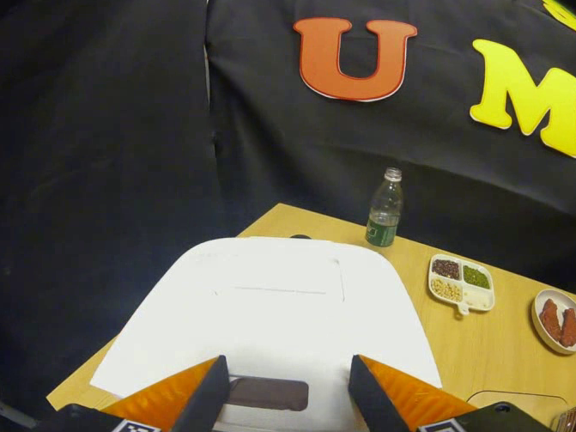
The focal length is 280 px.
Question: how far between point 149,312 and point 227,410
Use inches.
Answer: 4.5 in

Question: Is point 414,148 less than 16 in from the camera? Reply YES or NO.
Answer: NO

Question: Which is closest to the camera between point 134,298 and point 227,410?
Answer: Point 227,410

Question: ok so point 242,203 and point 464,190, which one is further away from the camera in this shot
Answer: Point 242,203

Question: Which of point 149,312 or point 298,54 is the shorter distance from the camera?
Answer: Point 149,312

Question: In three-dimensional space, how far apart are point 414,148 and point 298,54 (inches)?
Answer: 15.5 in

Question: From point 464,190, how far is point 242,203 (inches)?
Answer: 25.2 in

